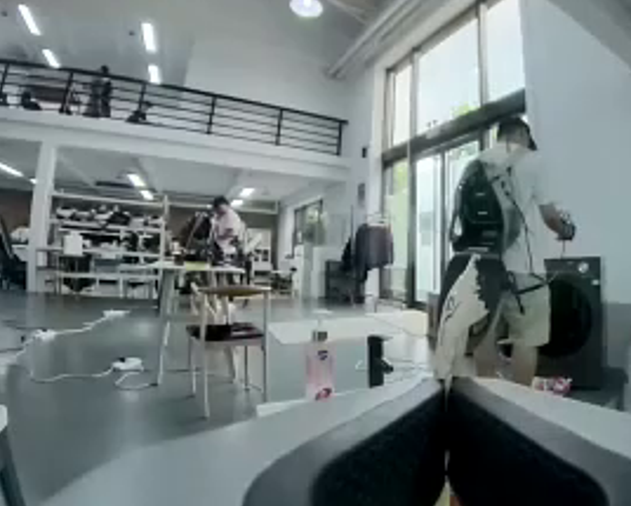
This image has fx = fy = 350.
Which is further off, the point at 262,43 or the point at 168,335? Answer in a sentence. I'd go with the point at 262,43.
The point at 253,109 is how far from the point at 203,321, in feet? Tell me briefly. About 15.6 feet, straight-line.
How far does the point at 288,231 lie from the point of view of this shot, in feet? Answer in a sentence. I'd estimate 21.2 feet.
The point at 394,245 and the point at 302,380: which one is nearer to the camera? Answer in a sentence. The nearer one is the point at 302,380.
what depth is the point at 203,321 at
Answer in feet. Answer in a sentence. It's 6.1 feet away.
Camera-to-point at 253,109 range, in feet? Tell me briefly. Estimated at 18.9 feet.
What's the distance between the point at 168,335 and the point at 262,43, in feet? Tell me briefly. Approximately 15.7 feet.
